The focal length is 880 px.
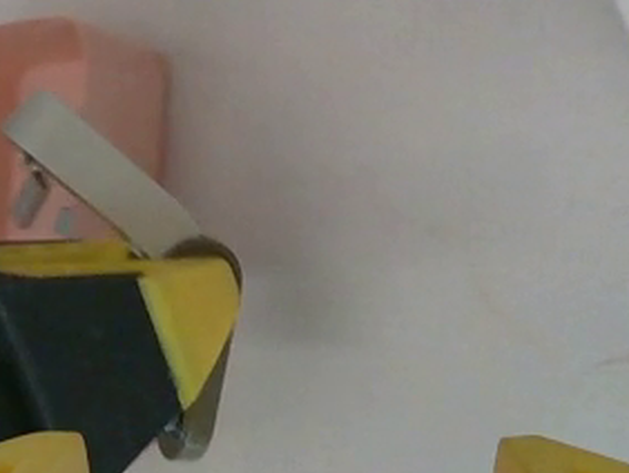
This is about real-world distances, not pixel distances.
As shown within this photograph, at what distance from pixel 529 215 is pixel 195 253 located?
92 millimetres

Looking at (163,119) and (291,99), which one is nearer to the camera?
(291,99)

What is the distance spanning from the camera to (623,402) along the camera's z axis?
225 mm

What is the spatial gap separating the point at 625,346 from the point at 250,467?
0.469 feet

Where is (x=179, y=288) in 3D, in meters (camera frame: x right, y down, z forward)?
(-0.034, 0.013, 0.223)

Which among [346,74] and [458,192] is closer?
[458,192]

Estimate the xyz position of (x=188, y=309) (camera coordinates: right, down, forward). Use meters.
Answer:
(-0.032, 0.018, 0.226)

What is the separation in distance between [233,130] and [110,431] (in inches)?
5.55

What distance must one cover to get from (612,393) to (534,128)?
0.07 meters

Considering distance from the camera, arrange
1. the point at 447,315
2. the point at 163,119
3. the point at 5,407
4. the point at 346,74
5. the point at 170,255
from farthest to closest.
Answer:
the point at 163,119 > the point at 346,74 > the point at 447,315 > the point at 170,255 > the point at 5,407

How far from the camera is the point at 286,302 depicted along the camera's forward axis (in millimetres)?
303

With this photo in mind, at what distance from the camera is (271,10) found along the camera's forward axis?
1.020ft

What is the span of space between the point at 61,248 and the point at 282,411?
0.10 m

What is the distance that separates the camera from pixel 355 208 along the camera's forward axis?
0.28 metres

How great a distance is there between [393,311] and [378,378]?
0.02m

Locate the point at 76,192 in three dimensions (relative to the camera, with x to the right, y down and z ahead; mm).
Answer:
(-61, -11, 224)

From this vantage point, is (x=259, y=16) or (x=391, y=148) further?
(x=259, y=16)

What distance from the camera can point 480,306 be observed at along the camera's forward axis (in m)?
0.25

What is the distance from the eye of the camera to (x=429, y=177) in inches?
10.39

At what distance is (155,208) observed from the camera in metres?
0.24

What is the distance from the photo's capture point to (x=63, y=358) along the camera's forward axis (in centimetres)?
20.5

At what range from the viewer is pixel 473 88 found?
0.833ft

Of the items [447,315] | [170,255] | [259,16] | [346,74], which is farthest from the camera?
[259,16]
